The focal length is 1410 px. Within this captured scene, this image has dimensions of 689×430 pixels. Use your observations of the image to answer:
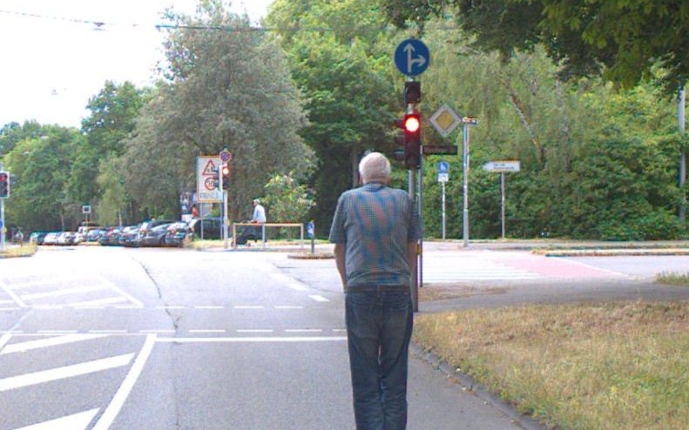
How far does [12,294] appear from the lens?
28.3 meters

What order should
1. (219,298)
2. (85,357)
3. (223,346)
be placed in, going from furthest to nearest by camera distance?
(219,298) → (223,346) → (85,357)

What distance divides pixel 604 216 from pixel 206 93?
63.8 feet

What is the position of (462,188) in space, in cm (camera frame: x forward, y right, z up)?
(5596, 466, 102)

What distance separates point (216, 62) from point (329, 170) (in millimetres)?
14378

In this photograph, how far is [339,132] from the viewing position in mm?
72156

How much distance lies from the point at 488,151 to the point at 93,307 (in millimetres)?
36399

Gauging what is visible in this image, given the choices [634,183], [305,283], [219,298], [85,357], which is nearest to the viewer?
[85,357]

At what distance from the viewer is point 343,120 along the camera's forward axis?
71527 millimetres

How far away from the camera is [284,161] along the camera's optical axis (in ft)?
206

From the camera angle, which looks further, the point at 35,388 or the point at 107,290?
the point at 107,290

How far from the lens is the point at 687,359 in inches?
452

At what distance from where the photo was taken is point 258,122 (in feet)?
204

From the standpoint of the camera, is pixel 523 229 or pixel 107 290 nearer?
pixel 107 290

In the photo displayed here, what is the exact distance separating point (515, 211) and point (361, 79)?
20.3 meters

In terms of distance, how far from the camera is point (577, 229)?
53924 millimetres

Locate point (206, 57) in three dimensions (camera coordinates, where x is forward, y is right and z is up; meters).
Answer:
(62.11, -6.08, 6.66)

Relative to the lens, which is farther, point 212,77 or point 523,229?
point 212,77

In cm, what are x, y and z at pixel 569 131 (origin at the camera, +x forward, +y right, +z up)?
(5569, 888, 312)

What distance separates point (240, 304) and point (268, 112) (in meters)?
37.4

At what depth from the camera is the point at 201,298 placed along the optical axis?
2680cm

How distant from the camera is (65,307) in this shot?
2462 cm

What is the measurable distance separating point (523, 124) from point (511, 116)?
8.38 m
